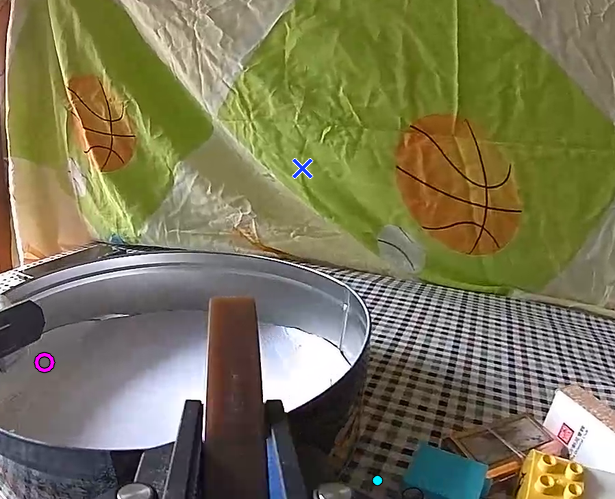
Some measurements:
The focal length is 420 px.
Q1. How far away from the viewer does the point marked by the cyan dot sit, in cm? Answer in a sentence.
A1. From the viewpoint of this photo, the point marked by the cyan dot is 20.2 centimeters away.

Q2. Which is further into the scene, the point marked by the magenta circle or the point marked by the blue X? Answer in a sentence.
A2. Between the point marked by the magenta circle and the point marked by the blue X, the one lying at greater depth is the point marked by the blue X.

